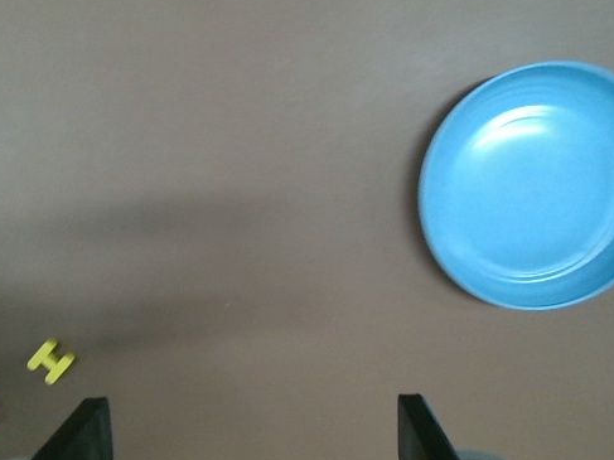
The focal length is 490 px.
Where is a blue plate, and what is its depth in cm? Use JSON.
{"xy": [546, 182], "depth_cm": 40.2}
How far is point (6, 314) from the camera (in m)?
0.431
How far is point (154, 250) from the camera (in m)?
0.420
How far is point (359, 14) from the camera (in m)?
0.386
